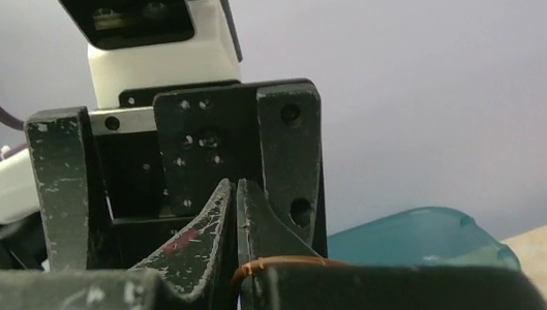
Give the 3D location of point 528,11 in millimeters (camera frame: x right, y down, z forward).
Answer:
(406, -229, 712)

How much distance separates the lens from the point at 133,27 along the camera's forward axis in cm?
16.3

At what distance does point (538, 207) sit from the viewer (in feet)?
2.658

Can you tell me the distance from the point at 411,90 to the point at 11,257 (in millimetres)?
594

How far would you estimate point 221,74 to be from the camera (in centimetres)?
18.1

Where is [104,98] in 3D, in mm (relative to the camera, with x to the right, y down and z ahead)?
(-70, -24, 182)

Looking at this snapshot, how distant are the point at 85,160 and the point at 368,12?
604mm

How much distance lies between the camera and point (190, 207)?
0.178 metres

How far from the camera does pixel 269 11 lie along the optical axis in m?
0.657

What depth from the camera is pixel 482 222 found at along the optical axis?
804 millimetres

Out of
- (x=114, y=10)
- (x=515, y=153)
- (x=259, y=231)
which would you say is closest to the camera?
(x=259, y=231)

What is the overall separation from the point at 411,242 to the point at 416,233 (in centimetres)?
1.8

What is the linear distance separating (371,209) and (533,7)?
413 mm

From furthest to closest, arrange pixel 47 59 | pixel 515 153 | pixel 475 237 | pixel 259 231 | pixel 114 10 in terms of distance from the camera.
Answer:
pixel 515 153 → pixel 475 237 → pixel 47 59 → pixel 114 10 → pixel 259 231

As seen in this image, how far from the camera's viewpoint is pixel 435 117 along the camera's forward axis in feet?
2.427

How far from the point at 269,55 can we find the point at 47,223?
0.555 metres

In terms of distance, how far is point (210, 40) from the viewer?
6.90 inches

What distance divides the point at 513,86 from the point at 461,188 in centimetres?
18.9

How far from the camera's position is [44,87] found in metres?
0.644

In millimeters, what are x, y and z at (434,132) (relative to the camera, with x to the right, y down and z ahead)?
(265, -38, 747)

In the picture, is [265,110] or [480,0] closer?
[265,110]

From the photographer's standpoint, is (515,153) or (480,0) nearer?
(480,0)
